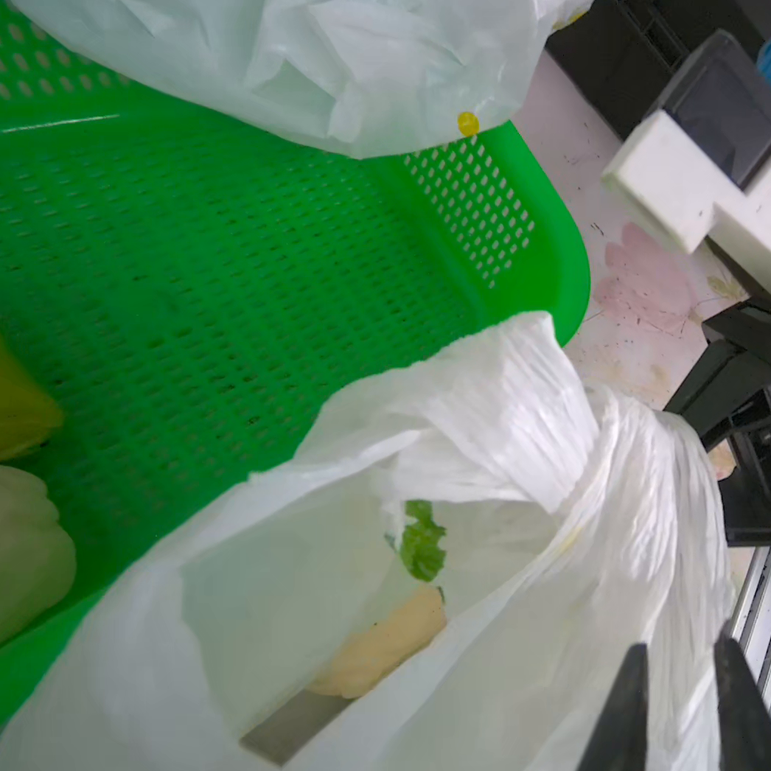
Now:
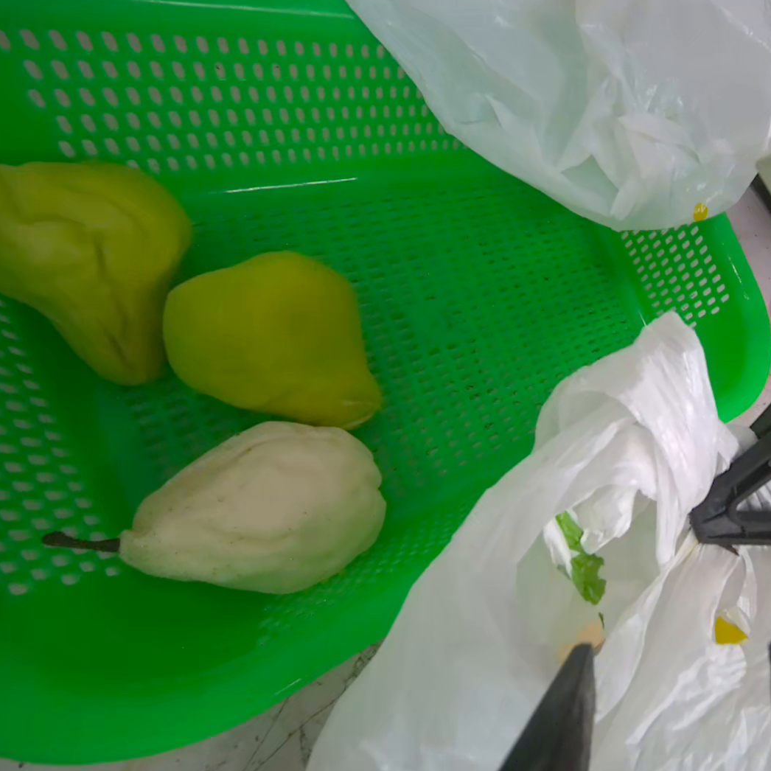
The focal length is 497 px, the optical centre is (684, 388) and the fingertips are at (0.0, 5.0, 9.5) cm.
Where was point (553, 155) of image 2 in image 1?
[236, 69]
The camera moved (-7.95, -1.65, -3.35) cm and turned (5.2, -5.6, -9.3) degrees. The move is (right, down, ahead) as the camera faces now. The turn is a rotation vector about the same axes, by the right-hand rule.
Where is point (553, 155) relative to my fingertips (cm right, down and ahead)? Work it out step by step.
Same point in image 1: (236, 69)
Lens distortion: small
Without the rotation = (236, 69) rotated by (-5.2, 5.6, 9.3) degrees = (383, 94)
Shift in x = 383 − 553 = -170 px
Pixels from centre = 383 − 684 = -301 px
Depth = (focal length × move right − pixels from centre × move ahead) ÷ shift = (497 × (-7.95) − (-301) × (-3.35)) ÷ (-170) = (-3951.15 − 1008.35) ÷ (-170) = -4959.5 ÷ (-170) = 29.2 cm
Right of the camera ≈ -7.7 cm
Down from the camera ≈ -12.8 cm
Offset = (right, down, depth) − fingertips = (-7.7, -12.8, 29.2) − (0.0, 5.0, 9.5) = (-7.7, -17.8, 19.7) cm
Would the fingertips close on that exact spot? no
